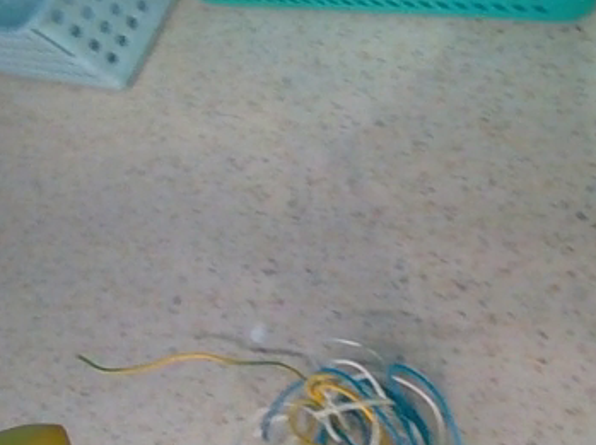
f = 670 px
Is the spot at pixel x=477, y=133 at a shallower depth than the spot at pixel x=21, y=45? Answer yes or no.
yes
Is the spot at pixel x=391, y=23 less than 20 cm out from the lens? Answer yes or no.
no
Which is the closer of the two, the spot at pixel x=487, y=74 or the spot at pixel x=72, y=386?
spot at pixel x=487, y=74
